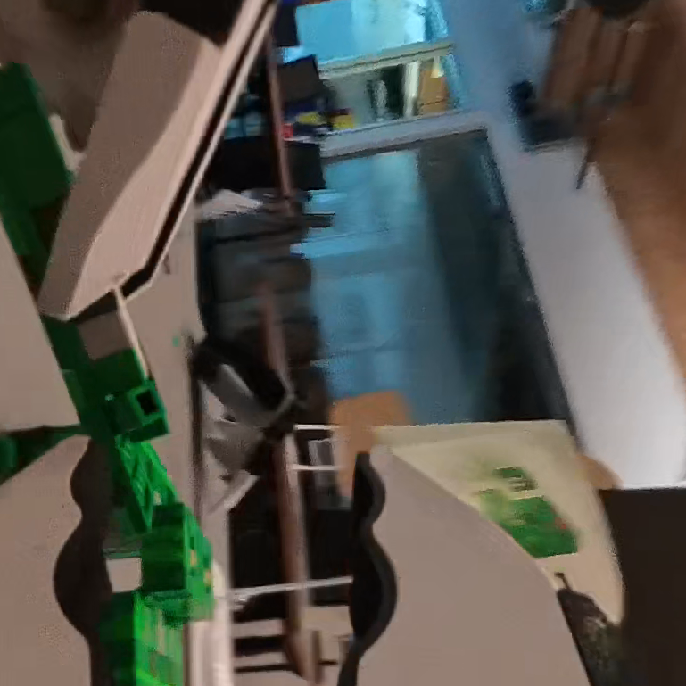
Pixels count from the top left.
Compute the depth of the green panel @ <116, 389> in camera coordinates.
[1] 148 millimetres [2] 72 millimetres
1
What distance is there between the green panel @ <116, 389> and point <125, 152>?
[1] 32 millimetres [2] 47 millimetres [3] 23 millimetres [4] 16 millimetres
2
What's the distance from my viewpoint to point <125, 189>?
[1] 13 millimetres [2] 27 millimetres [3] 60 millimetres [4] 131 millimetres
4
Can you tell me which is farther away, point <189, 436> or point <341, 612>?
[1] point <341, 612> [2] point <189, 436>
1
